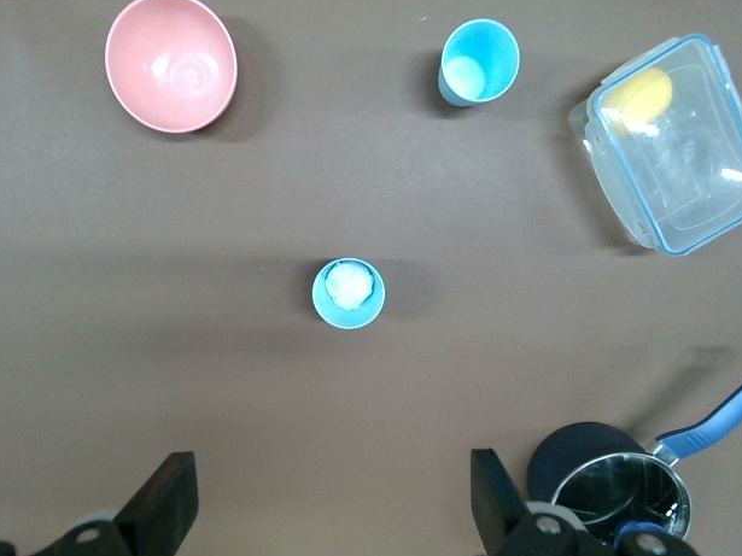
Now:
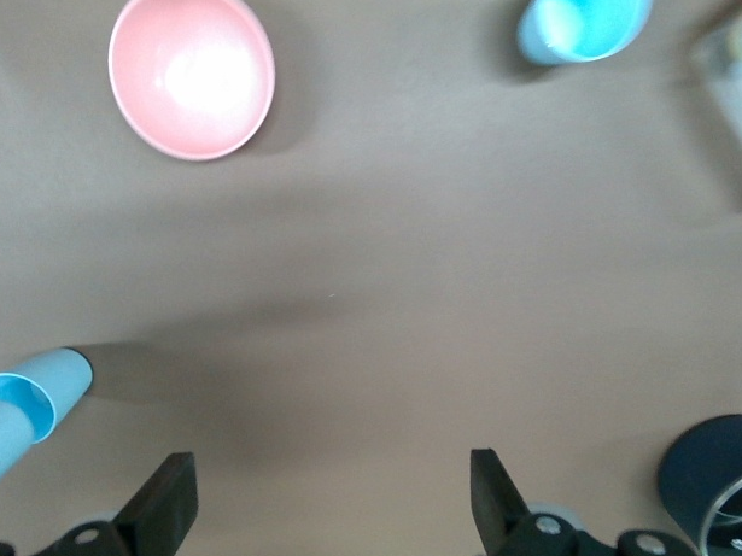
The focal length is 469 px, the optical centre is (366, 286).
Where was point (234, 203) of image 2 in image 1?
[192, 177]
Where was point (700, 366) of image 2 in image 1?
[567, 374]
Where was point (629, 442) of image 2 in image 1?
[505, 436]
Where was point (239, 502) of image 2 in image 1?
[153, 450]
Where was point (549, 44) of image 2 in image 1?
[452, 87]
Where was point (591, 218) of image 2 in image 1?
[484, 234]
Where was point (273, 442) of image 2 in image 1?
[193, 395]
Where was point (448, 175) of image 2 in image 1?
[371, 181]
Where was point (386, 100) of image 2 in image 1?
[328, 114]
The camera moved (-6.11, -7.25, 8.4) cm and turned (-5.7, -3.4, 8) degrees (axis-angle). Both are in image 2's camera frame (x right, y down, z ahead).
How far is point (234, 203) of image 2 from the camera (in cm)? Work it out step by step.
Same point in image 1: (192, 177)
Lens distortion: small
Without the rotation = (192, 177) rotated by (5.7, 3.4, -8) degrees = (202, 153)
Parallax in y = 153 − 203 = -50 px
Pixels from centre = 153 − 286 = -133 px
Depth = (focal length × move down − pixels from centre × move ahead) / parallax = (469 × (-7.25) − (-133) × 8.4) / (-50) = (-3400.25 − (-1117.2)) / (-50) = -2283.05 / (-50) = 45.7 cm
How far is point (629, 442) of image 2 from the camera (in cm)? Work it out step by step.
Same point in image 1: (505, 436)
Lens distortion: small
Without the rotation = (505, 436) rotated by (5.7, 3.4, -8) degrees = (548, 366)
Parallax in x = 548 − 629 = -81 px
Pixels from centre = 548 − 366 = 182 px
Depth = (focal length × move right − pixels from centre × move ahead) / parallax = (469 × (-6.11) − 182 × 8.4) / (-81) = (-2865.59 − 1528.8) / (-81) = -4394.39 / (-81) = 54.3 cm
